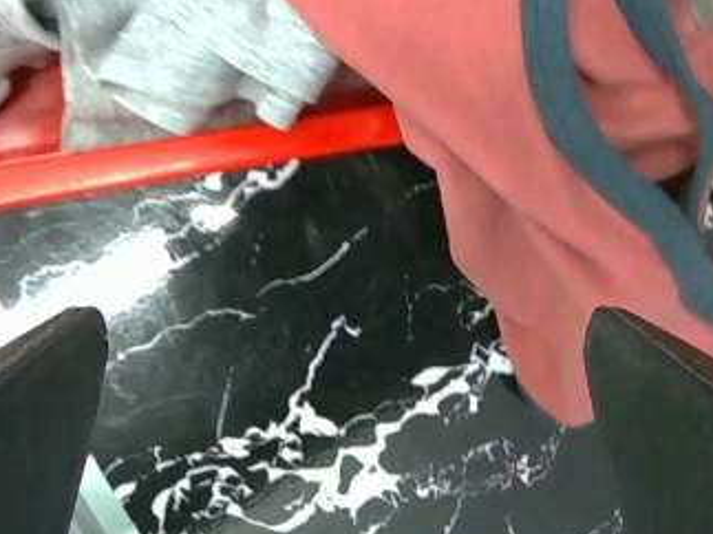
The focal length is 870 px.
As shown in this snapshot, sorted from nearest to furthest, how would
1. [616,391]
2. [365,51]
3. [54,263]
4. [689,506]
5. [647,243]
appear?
[689,506] → [616,391] → [365,51] → [647,243] → [54,263]

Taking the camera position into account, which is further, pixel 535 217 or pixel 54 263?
pixel 54 263

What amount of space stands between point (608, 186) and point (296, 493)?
0.628 feet

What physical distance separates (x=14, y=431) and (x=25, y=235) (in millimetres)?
266

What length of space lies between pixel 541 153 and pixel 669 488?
0.588ft

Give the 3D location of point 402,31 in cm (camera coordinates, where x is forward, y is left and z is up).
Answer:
(25.9, -1.4, 7.2)

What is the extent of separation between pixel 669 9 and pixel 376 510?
239 mm

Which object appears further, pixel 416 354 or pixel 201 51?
pixel 416 354

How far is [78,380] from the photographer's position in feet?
0.448

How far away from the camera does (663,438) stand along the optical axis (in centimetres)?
11.5

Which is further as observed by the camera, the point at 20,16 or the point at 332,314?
the point at 332,314

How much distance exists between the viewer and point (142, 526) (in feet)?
1.223

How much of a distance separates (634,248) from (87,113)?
0.195 metres

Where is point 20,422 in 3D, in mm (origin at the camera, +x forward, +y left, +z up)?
(113, 44, -20)

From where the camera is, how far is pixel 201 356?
14.58 inches

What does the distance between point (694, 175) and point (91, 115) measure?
8.57 inches

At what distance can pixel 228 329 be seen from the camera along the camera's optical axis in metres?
0.371

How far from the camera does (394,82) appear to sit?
26.4 cm

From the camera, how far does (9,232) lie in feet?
1.170

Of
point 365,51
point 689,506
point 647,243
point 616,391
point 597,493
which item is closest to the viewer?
point 689,506

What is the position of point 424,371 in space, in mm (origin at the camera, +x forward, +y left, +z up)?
(383, -30, -46)

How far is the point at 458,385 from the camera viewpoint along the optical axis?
0.385 meters

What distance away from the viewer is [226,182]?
14.41 inches
